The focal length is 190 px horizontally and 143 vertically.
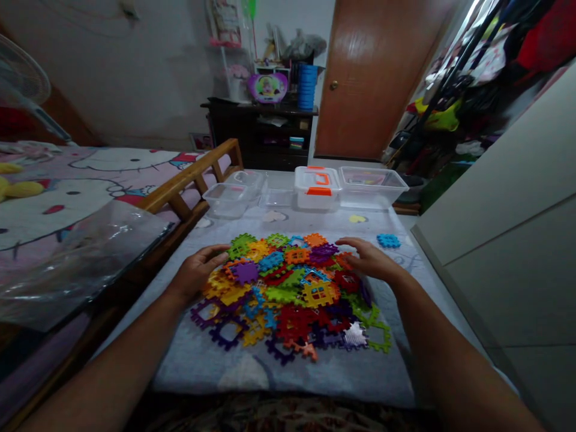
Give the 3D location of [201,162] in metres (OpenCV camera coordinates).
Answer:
(-0.313, -0.261, 0.700)

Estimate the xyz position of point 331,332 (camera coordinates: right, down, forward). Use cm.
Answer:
(7.4, 26.2, 31.6)

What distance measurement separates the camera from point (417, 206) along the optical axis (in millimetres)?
1449

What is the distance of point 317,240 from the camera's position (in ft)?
1.60

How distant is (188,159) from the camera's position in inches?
41.90

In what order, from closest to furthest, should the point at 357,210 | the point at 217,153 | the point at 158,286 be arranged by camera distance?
1. the point at 158,286
2. the point at 357,210
3. the point at 217,153

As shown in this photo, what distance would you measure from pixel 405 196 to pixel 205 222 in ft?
5.30

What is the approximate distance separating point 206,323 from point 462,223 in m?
1.12

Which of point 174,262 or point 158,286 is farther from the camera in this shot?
point 174,262

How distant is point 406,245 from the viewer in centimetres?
48.4

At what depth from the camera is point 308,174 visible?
0.61m

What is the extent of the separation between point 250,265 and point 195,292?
0.362 feet

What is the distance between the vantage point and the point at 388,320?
1.108 feet

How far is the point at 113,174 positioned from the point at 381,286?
3.986ft

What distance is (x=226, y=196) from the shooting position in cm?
63.2

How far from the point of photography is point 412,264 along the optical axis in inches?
17.25

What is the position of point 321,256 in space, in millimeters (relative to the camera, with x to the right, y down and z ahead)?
(73, 119, 407)

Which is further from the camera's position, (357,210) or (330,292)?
(357,210)

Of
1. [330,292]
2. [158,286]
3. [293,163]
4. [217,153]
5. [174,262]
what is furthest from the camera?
[293,163]

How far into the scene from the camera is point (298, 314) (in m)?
0.31

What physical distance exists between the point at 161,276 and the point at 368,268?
1.357 ft

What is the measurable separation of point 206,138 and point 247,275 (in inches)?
100.49

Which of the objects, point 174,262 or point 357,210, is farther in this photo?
point 357,210
